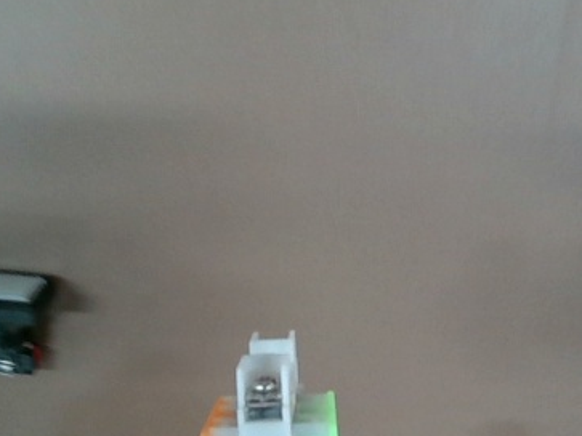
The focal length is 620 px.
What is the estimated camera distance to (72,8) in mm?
335

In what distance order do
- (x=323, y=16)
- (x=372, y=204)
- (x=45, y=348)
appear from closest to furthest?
(x=323, y=16), (x=372, y=204), (x=45, y=348)

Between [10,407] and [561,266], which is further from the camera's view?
[10,407]

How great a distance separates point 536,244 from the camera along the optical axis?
356 millimetres

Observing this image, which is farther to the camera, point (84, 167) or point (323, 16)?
point (84, 167)

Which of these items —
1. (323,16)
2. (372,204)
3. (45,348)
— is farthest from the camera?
(45,348)

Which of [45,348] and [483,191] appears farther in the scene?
[45,348]

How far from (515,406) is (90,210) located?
287mm

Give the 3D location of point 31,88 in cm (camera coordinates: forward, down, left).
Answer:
(34.5, -6.8, 13.8)

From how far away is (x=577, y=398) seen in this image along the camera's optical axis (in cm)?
38.0

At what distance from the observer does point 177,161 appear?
352 millimetres

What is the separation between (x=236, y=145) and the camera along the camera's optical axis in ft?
1.144

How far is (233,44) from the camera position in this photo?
0.336 meters

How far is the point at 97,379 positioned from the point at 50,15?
8.32 inches

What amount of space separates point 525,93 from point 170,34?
191mm

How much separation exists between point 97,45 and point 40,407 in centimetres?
22.5

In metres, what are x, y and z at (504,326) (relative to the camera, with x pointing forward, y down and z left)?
(0.369, 0.066, -0.130)

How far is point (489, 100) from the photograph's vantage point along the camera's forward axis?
33.8 cm

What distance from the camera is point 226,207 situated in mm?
358

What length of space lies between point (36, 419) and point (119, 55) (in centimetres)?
23.3

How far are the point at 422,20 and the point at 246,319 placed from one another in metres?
0.195

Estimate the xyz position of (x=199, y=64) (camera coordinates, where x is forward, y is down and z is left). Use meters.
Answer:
(0.339, -0.080, 0.048)

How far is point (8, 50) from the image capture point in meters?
0.341
